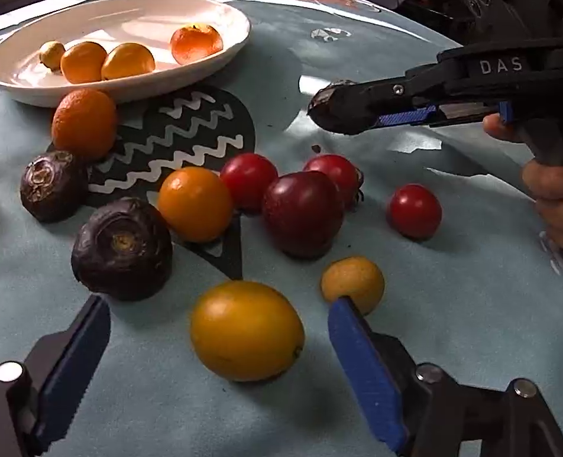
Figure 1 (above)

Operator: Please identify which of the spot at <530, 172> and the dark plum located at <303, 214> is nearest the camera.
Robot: the dark plum located at <303, 214>
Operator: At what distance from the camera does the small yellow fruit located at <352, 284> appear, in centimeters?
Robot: 15.3cm
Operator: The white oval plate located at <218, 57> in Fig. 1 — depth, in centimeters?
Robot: 24.1cm
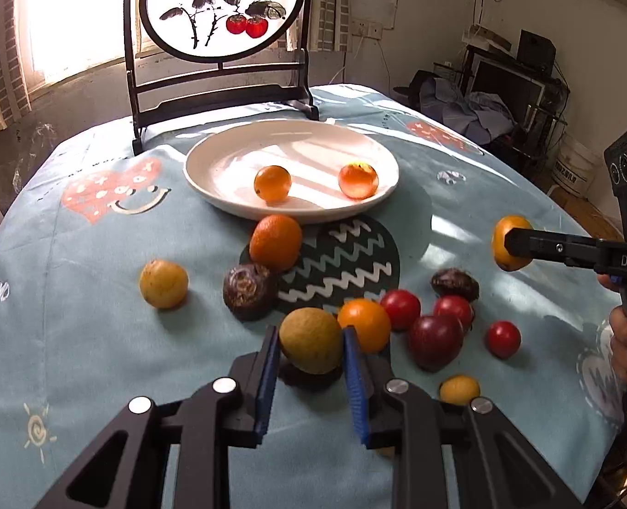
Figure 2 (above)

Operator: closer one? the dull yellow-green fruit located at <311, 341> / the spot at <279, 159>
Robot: the dull yellow-green fruit located at <311, 341>
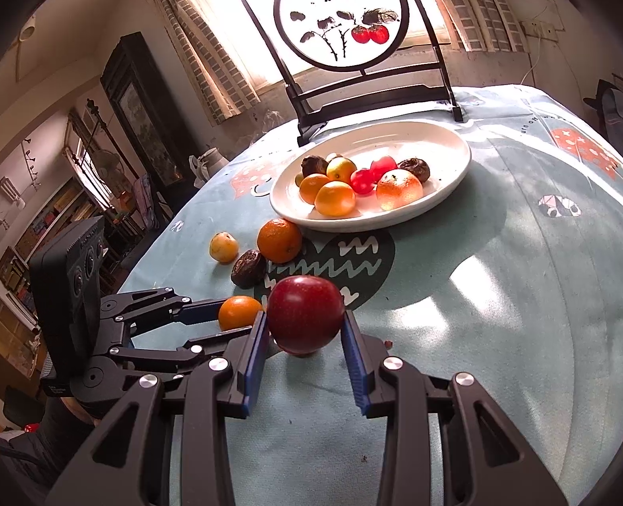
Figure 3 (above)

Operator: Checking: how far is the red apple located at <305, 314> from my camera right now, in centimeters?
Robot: 10.3cm
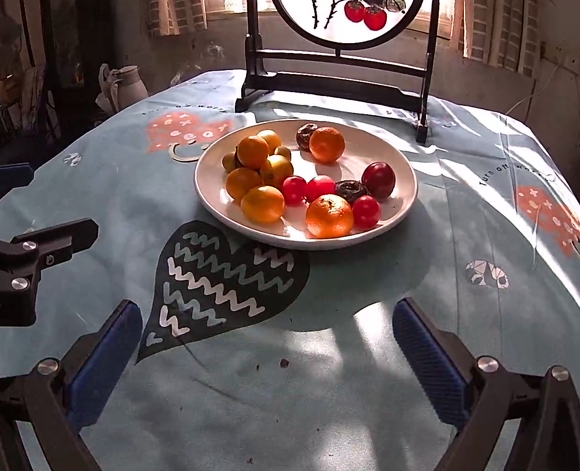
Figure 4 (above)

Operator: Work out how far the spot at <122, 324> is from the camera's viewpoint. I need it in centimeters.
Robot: 9.2cm
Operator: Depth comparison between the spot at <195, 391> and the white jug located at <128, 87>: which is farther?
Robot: the white jug located at <128, 87>
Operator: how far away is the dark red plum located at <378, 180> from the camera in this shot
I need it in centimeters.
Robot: 31.6cm
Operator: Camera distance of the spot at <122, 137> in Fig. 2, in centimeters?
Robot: 43.7cm
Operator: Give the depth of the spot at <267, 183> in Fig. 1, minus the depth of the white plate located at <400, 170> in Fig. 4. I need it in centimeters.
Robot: -16.7cm
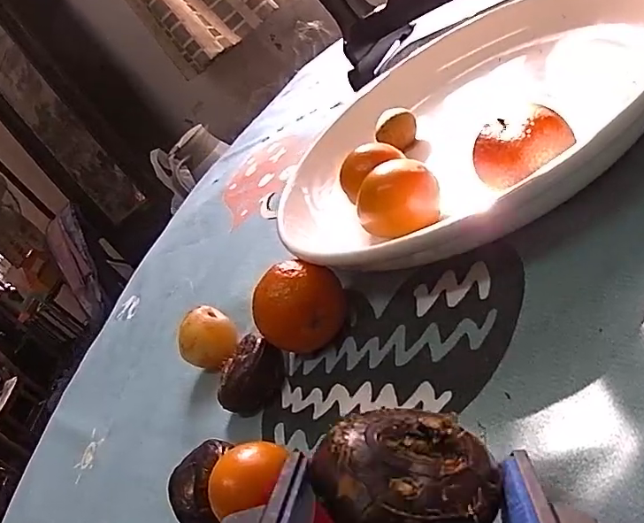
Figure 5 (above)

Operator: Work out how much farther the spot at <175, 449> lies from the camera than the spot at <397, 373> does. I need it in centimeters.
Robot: 8.7cm
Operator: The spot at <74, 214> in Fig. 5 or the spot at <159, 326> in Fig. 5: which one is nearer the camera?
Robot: the spot at <159, 326> in Fig. 5
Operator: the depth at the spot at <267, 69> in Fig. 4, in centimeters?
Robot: 112.9cm
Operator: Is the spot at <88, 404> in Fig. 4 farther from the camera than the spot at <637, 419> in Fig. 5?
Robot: no
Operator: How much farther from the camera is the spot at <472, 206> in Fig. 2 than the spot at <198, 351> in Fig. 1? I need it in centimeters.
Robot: 20.5cm
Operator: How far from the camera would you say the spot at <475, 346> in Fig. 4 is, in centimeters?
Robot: 20.0cm
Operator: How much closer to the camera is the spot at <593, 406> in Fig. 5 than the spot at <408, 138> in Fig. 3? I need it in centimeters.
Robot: 18.3cm
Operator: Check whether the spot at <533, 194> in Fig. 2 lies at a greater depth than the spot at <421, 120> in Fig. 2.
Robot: no
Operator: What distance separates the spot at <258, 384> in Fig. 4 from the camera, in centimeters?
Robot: 19.8cm
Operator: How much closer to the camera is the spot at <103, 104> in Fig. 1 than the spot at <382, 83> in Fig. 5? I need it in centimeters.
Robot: 21.1cm
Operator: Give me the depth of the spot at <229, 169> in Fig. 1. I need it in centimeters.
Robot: 18.4cm
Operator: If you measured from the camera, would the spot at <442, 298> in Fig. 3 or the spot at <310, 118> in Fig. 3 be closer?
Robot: the spot at <442, 298> in Fig. 3
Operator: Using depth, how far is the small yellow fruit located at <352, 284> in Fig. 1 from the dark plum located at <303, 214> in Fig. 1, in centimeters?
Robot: 3.8cm
